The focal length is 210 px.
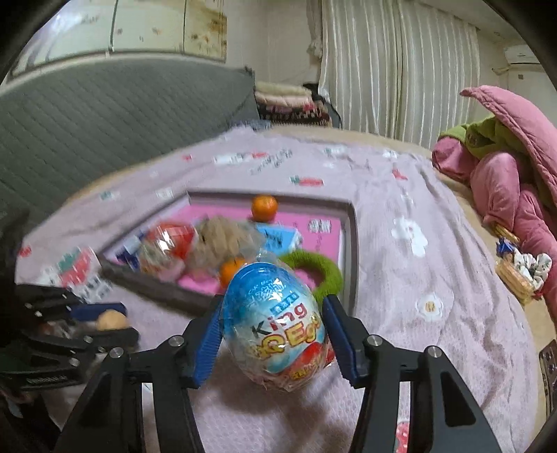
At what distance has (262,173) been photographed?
0.508 m

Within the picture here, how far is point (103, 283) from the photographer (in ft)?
0.661

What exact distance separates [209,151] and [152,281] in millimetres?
657

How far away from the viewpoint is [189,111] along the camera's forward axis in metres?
0.948

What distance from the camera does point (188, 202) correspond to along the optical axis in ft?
1.259

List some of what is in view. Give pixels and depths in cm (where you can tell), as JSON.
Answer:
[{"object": "tray", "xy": [352, 244]}, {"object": "blue foil King Egg", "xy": [275, 321], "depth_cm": 9.0}]

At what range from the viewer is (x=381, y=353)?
6.5 cm

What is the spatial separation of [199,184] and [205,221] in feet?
0.909

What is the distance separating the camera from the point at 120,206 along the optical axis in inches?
14.82

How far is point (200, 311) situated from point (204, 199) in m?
0.258

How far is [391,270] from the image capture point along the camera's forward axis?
21.1 centimetres

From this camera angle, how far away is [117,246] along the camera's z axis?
9.42 inches

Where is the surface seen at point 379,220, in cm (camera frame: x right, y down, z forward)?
(16.8, -3.8, 31.8)

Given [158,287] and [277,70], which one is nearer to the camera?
[158,287]

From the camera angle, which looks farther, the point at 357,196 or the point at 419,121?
the point at 419,121

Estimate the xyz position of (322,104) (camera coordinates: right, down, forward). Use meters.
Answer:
(0.461, -1.415, 1.798)

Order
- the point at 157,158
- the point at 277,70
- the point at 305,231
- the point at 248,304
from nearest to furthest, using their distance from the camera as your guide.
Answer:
the point at 248,304
the point at 305,231
the point at 157,158
the point at 277,70

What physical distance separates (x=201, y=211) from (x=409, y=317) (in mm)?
341
